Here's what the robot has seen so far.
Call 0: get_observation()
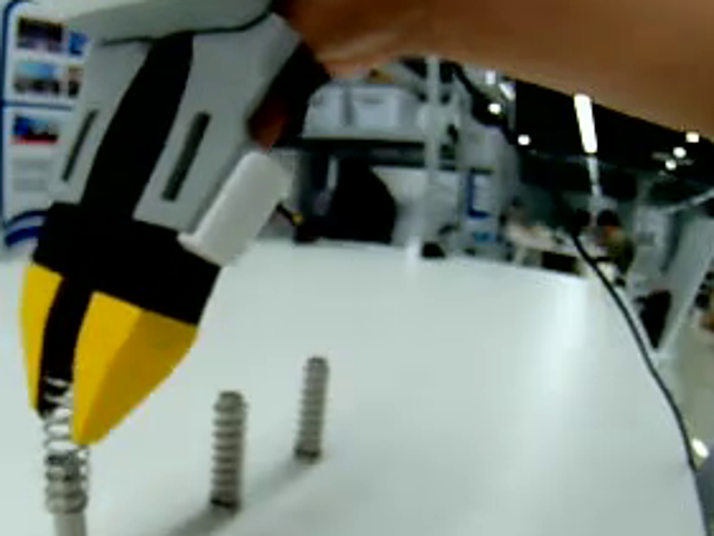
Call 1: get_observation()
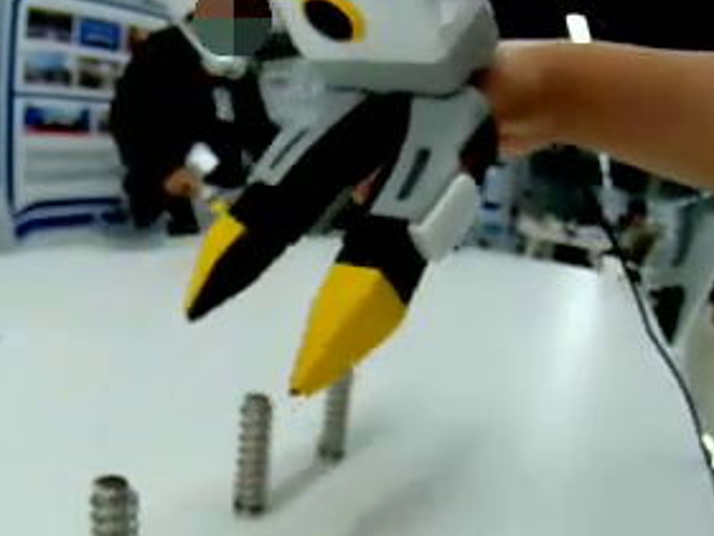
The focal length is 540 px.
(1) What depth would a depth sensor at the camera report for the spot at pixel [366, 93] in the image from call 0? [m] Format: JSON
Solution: {"value_m": 2.606}
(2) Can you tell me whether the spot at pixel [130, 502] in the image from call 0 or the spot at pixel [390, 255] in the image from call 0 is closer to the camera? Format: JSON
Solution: {"value": "spot at pixel [130, 502] in the image from call 0"}
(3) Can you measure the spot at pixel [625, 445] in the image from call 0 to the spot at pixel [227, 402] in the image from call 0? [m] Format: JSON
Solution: {"value_m": 0.316}
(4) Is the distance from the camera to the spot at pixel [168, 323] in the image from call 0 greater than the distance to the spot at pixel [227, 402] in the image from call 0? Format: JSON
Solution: {"value": false}
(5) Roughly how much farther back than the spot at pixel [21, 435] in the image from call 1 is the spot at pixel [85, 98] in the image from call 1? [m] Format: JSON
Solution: {"value_m": 1.961}
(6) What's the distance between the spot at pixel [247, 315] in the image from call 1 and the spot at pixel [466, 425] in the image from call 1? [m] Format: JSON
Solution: {"value_m": 0.308}
